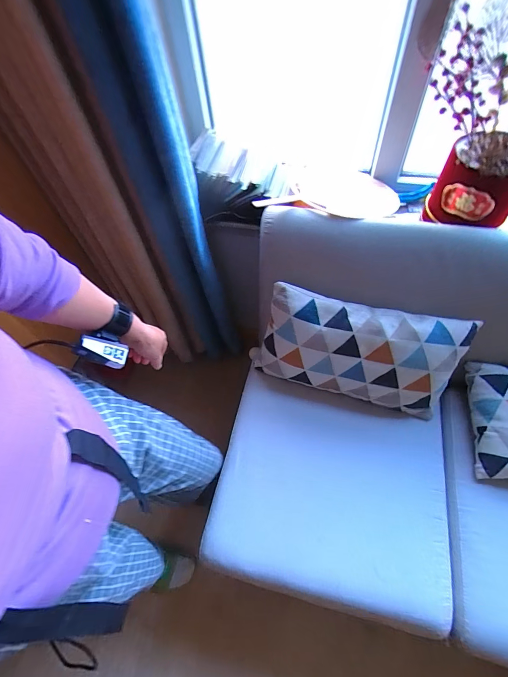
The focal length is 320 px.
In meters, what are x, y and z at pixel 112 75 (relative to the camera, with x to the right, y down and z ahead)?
(-0.229, -0.426, 0.526)

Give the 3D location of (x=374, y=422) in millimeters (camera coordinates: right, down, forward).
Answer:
(293, 204, 785)

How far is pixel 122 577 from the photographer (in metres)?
0.518

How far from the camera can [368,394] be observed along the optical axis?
0.775 m

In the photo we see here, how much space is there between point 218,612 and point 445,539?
0.649 metres

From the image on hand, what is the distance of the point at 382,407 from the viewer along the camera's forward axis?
2.602 feet

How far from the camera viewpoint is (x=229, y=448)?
30.80 inches

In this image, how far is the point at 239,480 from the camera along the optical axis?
0.742 m

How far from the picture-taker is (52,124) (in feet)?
1.986

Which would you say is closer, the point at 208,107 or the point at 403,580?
the point at 403,580

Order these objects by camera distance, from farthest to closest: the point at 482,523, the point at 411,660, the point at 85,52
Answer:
1. the point at 411,660
2. the point at 482,523
3. the point at 85,52

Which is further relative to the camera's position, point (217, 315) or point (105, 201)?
point (217, 315)

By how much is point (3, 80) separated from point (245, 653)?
4.568ft

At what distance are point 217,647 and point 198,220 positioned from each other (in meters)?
1.119

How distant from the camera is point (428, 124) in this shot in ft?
2.239

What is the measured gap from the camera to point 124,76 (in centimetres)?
52.8

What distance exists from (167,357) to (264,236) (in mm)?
674

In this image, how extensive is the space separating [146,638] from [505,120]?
57.69 inches

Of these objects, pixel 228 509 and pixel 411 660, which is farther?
pixel 411 660

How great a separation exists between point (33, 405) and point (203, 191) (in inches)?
27.47

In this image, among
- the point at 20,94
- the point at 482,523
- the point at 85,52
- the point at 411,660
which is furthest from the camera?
the point at 411,660

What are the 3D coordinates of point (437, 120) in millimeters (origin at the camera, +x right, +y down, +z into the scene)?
(372, -442, 657)

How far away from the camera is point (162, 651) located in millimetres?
861
